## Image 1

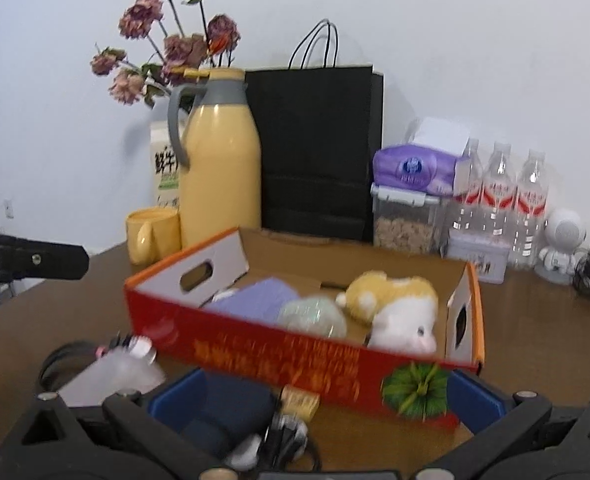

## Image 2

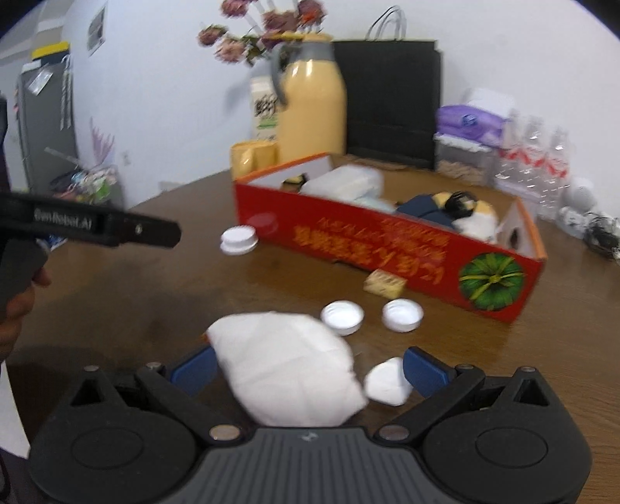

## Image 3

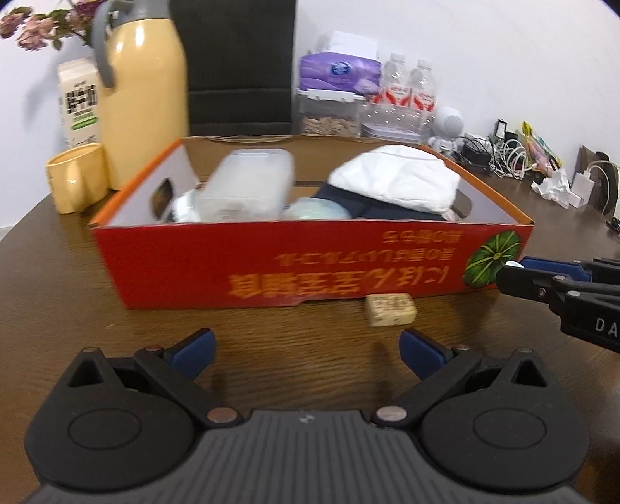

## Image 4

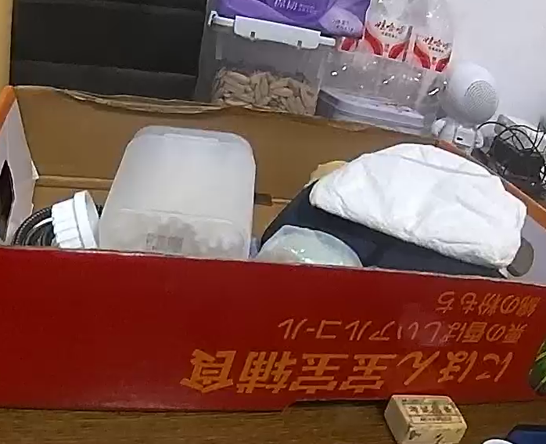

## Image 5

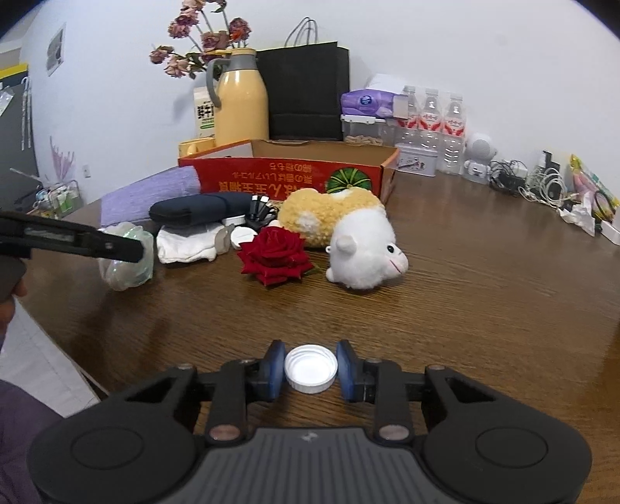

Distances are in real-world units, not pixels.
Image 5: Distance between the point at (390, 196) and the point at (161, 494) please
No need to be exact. Looks like 48 cm.
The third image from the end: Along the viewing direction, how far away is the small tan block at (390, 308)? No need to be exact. Looks like 19 cm.
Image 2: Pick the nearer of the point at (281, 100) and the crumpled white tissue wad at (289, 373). I'd say the crumpled white tissue wad at (289, 373).
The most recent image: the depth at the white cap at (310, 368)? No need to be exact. Depth: 14 cm.
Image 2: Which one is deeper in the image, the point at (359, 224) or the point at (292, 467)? Farther: the point at (359, 224)
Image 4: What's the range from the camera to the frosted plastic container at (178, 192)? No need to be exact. 25 cm.
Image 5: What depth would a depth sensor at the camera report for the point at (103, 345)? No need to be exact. About 17 cm.
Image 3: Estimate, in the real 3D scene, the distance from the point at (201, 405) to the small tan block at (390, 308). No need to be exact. ~15 cm
